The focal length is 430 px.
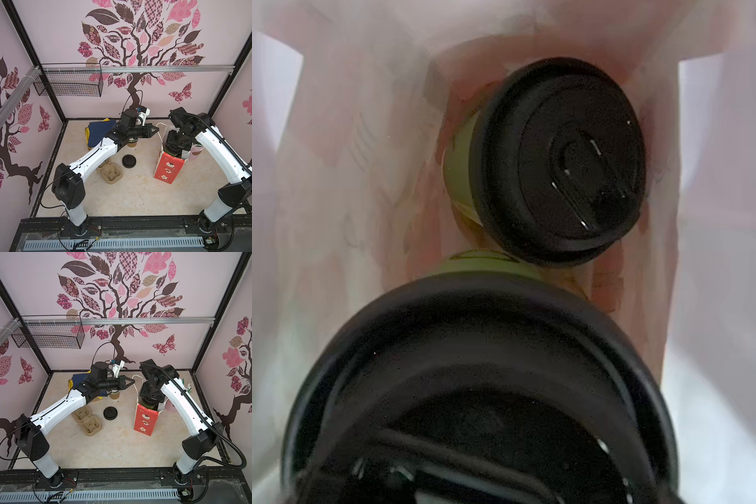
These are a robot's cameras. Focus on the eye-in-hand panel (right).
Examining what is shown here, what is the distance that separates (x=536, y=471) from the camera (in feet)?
0.268

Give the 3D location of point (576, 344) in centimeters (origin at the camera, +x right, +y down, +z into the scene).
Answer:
(1.4, 1.8, 9.0)

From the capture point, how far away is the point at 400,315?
88 millimetres

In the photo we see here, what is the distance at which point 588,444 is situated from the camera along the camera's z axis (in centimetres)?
8.1

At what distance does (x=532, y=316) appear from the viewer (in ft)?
0.294

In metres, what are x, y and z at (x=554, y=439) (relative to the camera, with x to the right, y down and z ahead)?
(0.009, 0.032, 0.081)

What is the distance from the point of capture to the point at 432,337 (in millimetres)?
85

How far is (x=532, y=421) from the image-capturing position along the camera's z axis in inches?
3.17

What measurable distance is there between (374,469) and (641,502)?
5.0 cm

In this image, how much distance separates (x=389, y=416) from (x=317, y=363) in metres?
0.022

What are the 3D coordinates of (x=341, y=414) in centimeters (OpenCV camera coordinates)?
(-3.1, 2.8, 8.0)

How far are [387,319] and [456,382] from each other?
20mm

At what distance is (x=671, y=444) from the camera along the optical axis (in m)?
0.091

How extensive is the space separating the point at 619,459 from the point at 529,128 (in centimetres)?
12.8

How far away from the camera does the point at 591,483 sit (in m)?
0.082

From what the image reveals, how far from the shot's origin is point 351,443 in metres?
0.077
